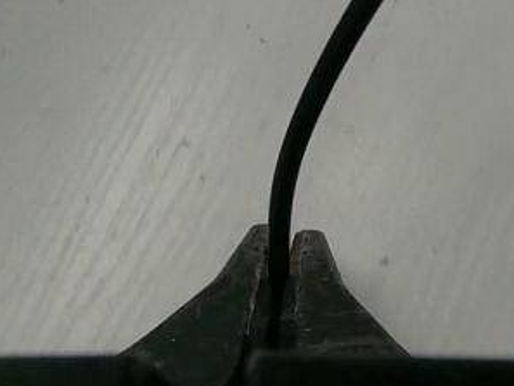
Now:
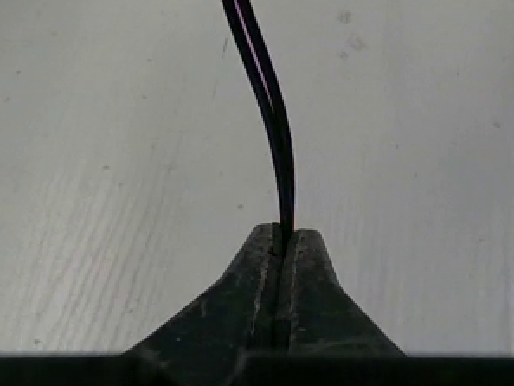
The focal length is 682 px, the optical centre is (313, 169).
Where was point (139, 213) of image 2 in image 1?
[223, 229]
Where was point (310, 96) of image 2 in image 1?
out of view
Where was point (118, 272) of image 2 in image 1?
hidden
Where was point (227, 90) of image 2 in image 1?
[393, 57]
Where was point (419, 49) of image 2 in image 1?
out of view
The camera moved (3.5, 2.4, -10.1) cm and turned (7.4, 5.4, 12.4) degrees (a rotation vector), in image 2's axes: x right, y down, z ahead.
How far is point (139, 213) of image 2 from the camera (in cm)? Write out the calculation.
Match in image 1: (223, 229)
Lens distortion: small
Without the rotation = (223, 229) rotated by (-7.4, -5.4, -12.4) degrees = (180, 346)
Shift in y = 346 - 213 = 133 px
Pixels from centre = 346 - 169 = 177 px
Depth = (focal length * move down - pixels from centre * move ahead) / shift = (682 * 2.4 - 177 * (-10.1)) / 133 = (1636.8 - (-1787.7)) / 133 = 3424.5 / 133 = 25.7 cm
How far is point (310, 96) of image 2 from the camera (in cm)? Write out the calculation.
Match in image 1: out of view, so can't triangulate
Depth by eye ≈ 27.6 cm
